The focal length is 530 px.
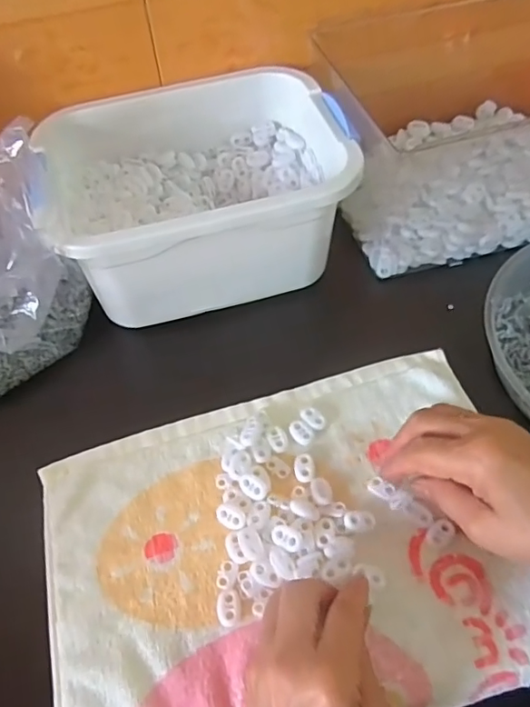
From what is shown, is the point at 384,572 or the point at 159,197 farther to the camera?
the point at 159,197

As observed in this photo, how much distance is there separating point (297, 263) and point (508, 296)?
0.190 m

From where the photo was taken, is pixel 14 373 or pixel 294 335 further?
pixel 294 335

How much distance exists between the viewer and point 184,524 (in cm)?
36.5

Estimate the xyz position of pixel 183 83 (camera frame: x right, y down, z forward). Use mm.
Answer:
(-75, -248, 499)

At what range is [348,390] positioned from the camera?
0.428 meters

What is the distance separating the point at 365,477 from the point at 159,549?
156mm

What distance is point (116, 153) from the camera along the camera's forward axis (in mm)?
503

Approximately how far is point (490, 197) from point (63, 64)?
40.6cm

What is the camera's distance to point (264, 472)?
0.382 meters

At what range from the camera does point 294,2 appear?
48.0 centimetres

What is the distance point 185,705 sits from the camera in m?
0.299

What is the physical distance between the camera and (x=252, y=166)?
515mm

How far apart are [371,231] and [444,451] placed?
278 mm

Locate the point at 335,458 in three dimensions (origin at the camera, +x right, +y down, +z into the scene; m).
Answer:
(0.053, 0.079, 0.393)

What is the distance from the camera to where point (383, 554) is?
0.346 metres

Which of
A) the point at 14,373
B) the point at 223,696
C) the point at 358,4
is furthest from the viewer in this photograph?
the point at 358,4

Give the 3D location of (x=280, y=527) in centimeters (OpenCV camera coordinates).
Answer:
(1.1, 11.7, 34.8)

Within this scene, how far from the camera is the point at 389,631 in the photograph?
320 mm

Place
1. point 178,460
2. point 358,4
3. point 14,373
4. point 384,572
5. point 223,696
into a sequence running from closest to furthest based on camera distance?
point 223,696 → point 384,572 → point 178,460 → point 14,373 → point 358,4

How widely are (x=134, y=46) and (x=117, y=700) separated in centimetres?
50.1

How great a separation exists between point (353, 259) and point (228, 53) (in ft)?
0.716

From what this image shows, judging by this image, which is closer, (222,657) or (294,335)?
(222,657)
